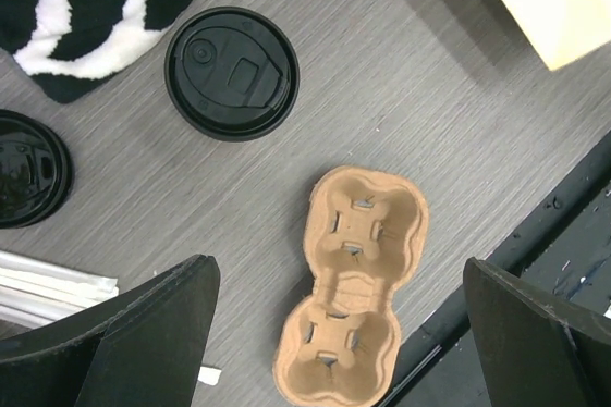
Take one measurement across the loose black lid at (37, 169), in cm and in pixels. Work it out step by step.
Actual span ≈ 7.7 cm
Edge pixels: (37, 121), (37, 222)
Span in pixels = 222 − 121 = 101 px
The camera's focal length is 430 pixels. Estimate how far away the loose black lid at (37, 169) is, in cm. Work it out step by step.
Depth = focal length × actual span / span in pixels = 430 × 7.7 / 101 = 32.8 cm
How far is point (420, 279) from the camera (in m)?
0.426
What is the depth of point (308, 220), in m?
0.355
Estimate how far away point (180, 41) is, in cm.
27.2
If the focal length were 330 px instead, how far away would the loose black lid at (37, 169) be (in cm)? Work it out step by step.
Depth = focal length × actual span / span in pixels = 330 × 7.7 / 101 = 25.2 cm
